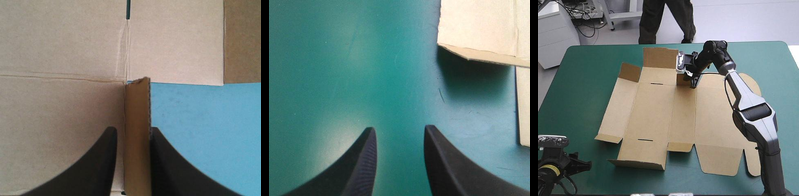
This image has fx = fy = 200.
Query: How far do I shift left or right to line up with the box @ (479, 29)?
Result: 10.5cm right
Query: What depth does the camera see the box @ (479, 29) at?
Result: 26.1cm
